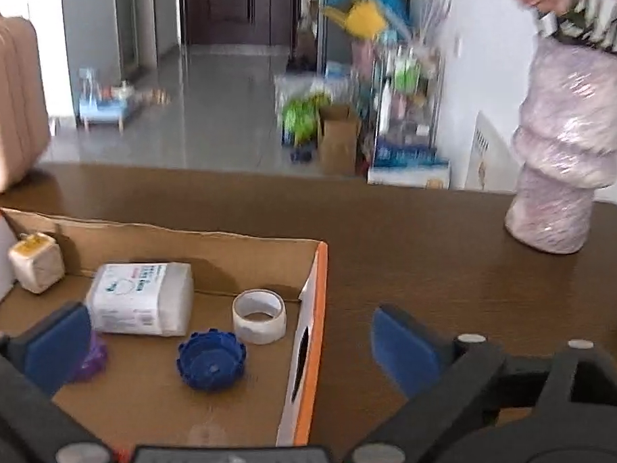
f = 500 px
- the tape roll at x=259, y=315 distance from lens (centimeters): 42
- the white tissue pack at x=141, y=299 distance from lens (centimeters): 39
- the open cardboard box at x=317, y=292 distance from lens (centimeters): 36
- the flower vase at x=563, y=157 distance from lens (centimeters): 45
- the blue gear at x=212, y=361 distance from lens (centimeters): 36
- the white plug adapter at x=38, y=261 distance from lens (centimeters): 44
